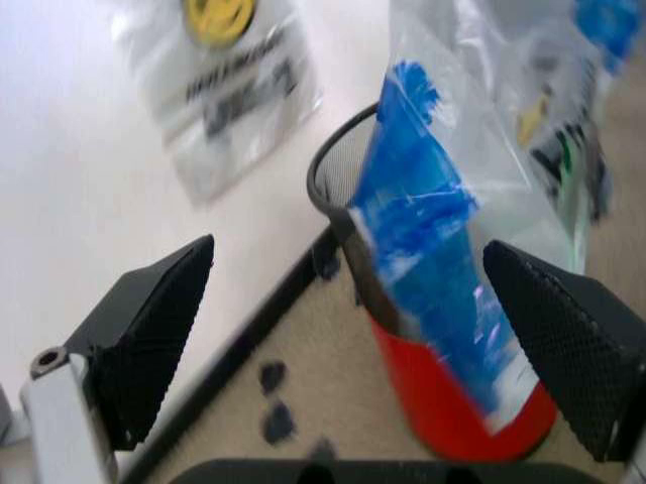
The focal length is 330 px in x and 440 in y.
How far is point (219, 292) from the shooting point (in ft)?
1.811

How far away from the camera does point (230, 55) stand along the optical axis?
528 mm

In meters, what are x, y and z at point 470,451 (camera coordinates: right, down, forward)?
(0.161, 0.165, 0.352)

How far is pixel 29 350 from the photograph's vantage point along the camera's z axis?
39.4 centimetres

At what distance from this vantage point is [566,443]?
339 millimetres

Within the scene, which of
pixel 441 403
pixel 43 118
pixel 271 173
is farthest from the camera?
pixel 271 173

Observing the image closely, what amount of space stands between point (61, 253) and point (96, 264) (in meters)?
0.039

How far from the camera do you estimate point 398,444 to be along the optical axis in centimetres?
41.6

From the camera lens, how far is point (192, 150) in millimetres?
504

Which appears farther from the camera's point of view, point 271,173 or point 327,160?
point 271,173

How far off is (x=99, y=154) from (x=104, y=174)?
2.0 centimetres

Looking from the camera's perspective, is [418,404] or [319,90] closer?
[418,404]

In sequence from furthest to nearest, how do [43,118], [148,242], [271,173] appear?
1. [271,173]
2. [148,242]
3. [43,118]

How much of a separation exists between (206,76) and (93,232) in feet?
0.766

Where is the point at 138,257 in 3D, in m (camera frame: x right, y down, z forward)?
(-0.260, 0.012, 0.467)

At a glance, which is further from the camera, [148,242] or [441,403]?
[148,242]

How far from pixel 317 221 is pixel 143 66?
0.370 m

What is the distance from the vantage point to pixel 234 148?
0.551 m

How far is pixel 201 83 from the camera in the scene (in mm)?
500

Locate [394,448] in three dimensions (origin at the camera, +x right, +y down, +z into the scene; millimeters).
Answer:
(93, 192, 415)

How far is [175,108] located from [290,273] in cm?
30.0

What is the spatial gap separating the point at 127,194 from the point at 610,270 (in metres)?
0.649

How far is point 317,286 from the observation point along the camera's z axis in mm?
683
